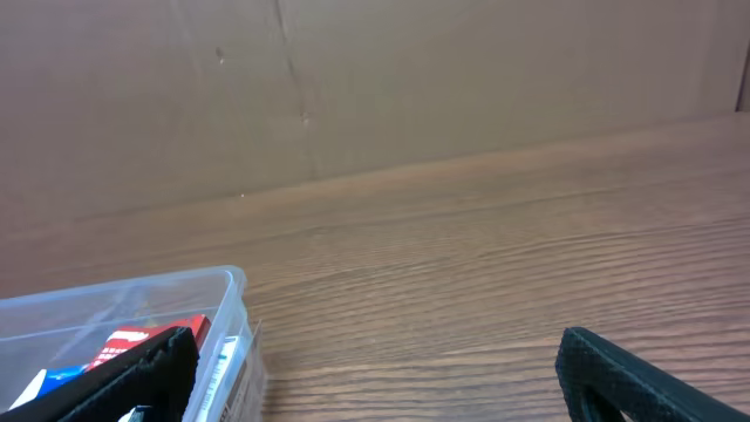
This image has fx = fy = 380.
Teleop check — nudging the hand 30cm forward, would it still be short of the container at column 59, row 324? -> No
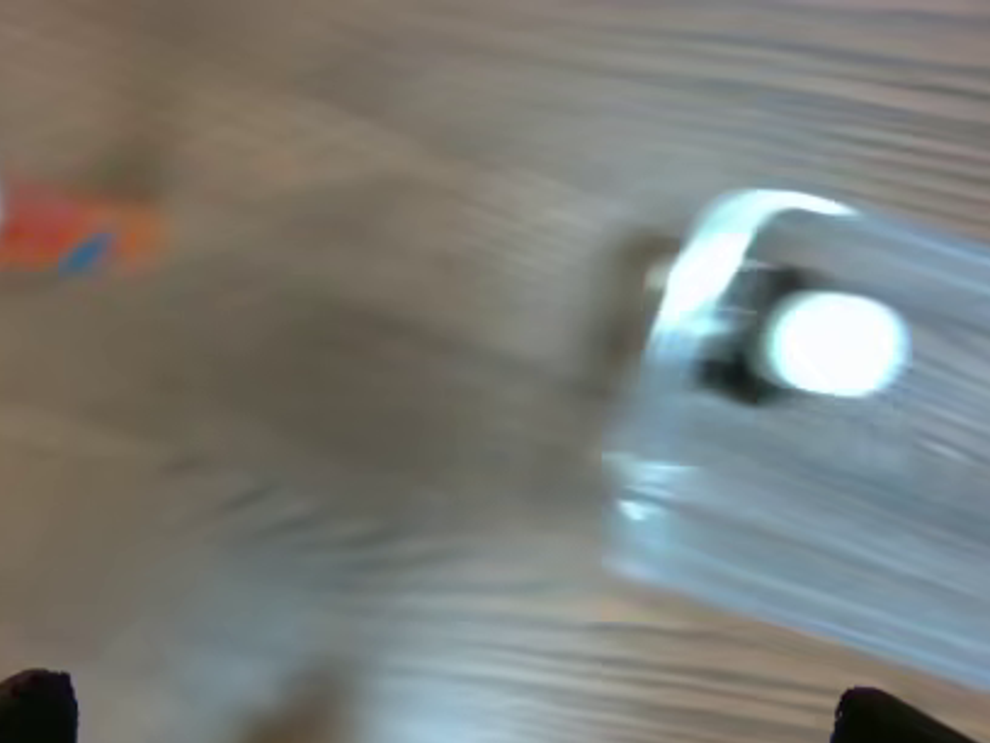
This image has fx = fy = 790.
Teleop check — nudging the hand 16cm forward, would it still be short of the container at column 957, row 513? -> Yes
